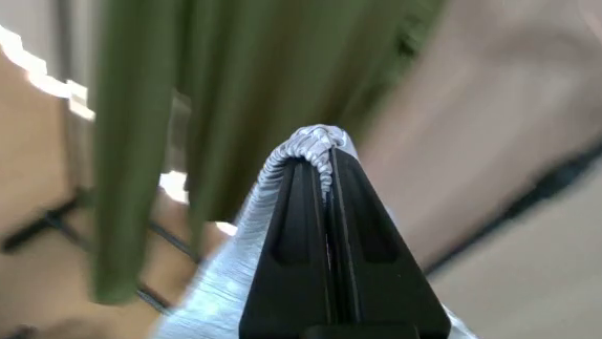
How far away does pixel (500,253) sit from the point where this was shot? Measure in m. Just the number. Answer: 0.807
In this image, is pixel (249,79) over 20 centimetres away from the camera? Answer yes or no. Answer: Yes.
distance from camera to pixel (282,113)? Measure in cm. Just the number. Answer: 50.8
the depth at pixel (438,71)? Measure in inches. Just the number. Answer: 24.4
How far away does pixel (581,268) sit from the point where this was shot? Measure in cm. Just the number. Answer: 75.1
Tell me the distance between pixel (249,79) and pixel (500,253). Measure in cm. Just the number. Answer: 73.0
